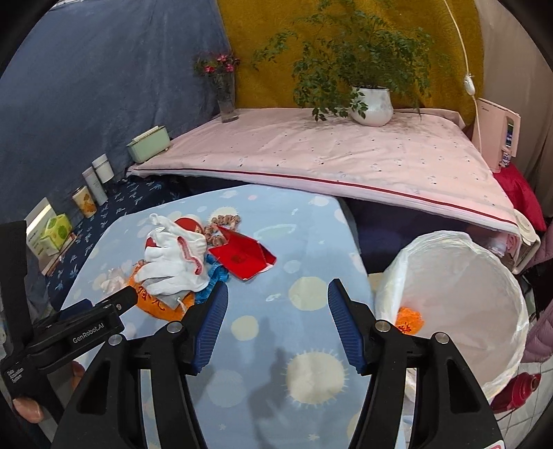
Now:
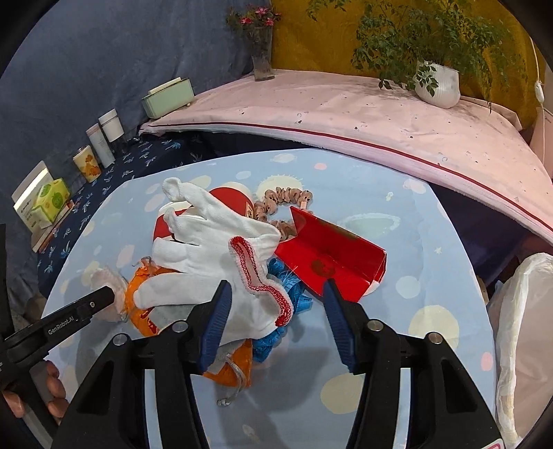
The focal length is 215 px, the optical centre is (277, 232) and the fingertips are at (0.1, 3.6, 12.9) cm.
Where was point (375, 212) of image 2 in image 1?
[281, 223]
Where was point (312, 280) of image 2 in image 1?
[230, 265]
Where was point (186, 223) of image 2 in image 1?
[160, 237]
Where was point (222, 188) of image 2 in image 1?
[182, 218]
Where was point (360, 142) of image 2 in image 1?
[279, 175]
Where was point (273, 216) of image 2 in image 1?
[215, 233]
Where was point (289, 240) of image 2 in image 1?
[221, 245]
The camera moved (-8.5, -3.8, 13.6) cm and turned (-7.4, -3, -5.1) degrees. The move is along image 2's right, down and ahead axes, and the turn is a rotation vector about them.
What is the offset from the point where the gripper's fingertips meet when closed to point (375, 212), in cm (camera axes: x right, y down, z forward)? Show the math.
In image 1: (281, 223)
Lens distortion: too large to triangulate
Depth by eye ≈ 22.8 cm
Right of the camera ≈ 11.2 cm
Down from the camera ≈ -2.3 cm
Offset = (right, down, depth) - fingertips = (11.2, -2.3, 22.8) - (0.1, 3.6, 12.9) = (11.1, -5.9, 9.9) cm
Is that point where the fingertips would close? no
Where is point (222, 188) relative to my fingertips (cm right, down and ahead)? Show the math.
In image 1: (182, 218)
Lens distortion: too large to triangulate
Depth by eye ≈ 21.1 cm
Right of the camera ≈ -5.7 cm
Down from the camera ≈ -4.5 cm
Offset = (right, down, depth) - fingertips = (-5.7, -4.5, 21.1) - (0.1, 3.6, 12.9) = (-5.8, -8.1, 8.2) cm
Is that point where the fingertips would close? no
